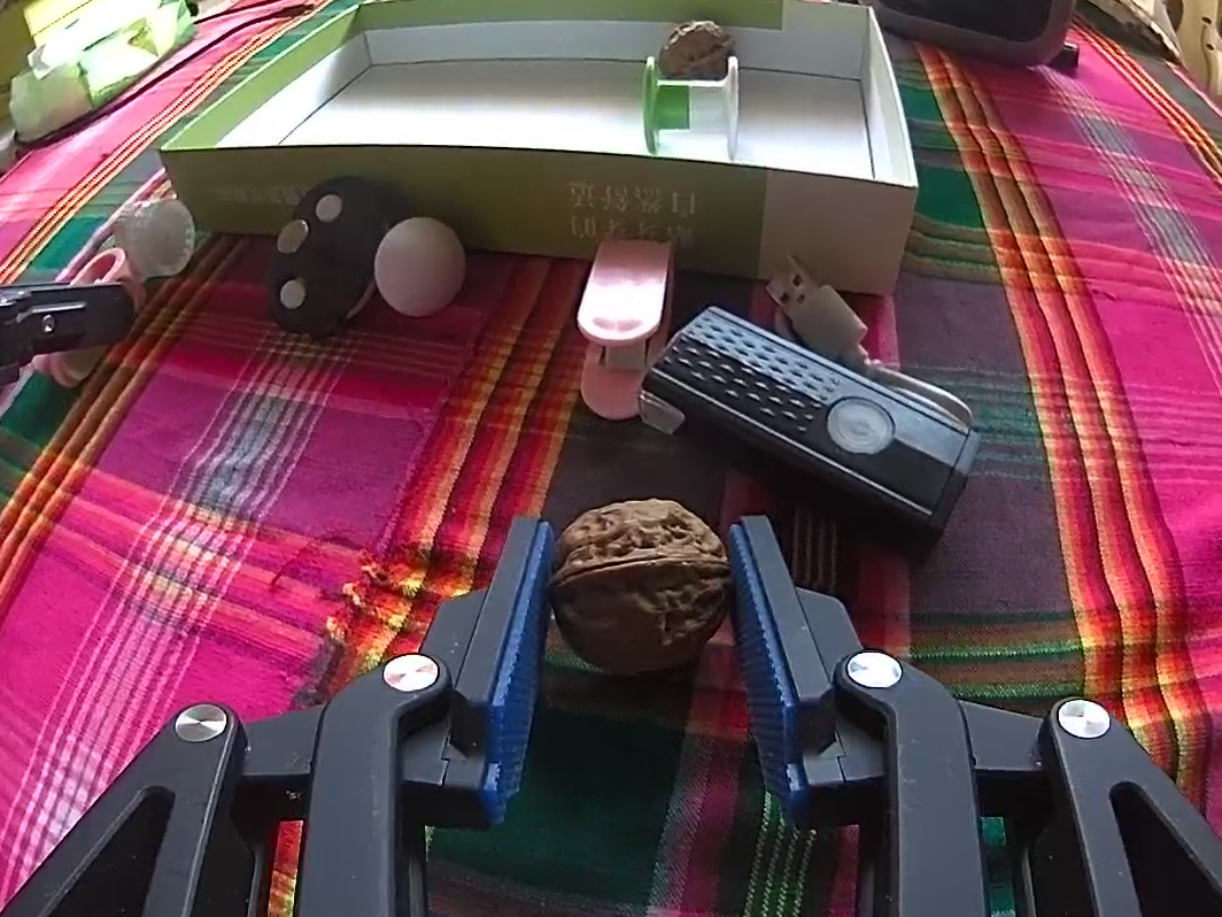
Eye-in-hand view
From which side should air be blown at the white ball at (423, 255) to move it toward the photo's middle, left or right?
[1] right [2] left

2

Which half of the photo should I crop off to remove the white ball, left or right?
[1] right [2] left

2

